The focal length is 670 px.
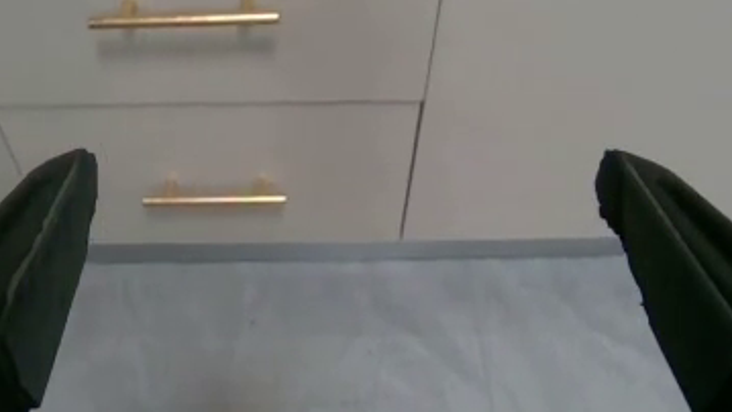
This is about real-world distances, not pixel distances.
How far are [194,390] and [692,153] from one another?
0.587 meters

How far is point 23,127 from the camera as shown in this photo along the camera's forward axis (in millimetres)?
588

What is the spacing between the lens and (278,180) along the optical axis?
67.5 centimetres

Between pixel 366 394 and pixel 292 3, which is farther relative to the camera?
pixel 366 394

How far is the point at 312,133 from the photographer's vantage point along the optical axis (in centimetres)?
62.8

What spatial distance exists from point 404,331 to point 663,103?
383 millimetres

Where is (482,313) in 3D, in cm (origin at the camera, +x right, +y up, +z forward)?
(14.2, -13.3, 85.6)

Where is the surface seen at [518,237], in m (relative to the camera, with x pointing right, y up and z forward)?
(0.173, -0.035, 0.788)

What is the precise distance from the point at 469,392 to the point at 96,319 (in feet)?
1.474

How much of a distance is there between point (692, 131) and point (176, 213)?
20.74 inches

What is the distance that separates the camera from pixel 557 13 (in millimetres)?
552

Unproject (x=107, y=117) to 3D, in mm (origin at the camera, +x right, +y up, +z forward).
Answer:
(-236, 81, 587)

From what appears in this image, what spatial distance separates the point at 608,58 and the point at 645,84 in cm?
5.5

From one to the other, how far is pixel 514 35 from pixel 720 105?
0.236 metres

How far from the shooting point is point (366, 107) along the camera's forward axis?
0.609 meters

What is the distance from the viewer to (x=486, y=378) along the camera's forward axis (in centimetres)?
80.4

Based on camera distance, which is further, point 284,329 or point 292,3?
point 284,329

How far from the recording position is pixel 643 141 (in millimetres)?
686

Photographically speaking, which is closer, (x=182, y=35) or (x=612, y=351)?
(x=182, y=35)

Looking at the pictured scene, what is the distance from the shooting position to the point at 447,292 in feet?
2.847

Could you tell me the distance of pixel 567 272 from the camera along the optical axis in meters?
0.909
